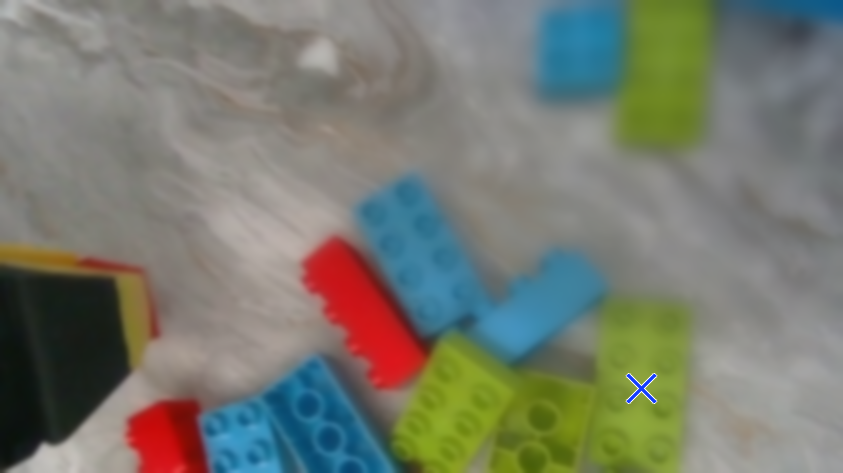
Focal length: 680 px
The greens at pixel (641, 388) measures 0.032 m across.
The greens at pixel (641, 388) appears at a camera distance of 0.253 m.
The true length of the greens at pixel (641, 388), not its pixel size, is 0.064 m.
